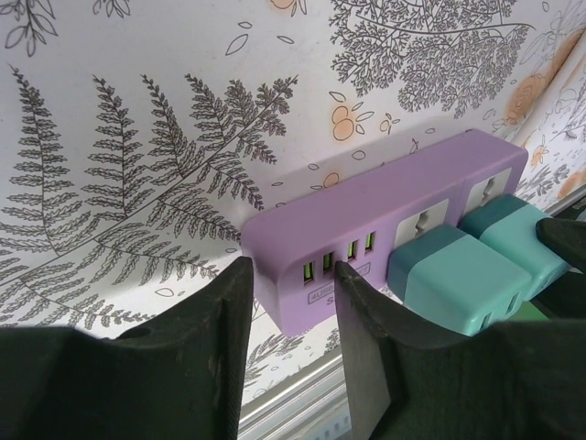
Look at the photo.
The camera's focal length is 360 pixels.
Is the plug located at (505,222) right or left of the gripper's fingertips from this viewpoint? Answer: right
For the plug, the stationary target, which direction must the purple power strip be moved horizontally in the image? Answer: right
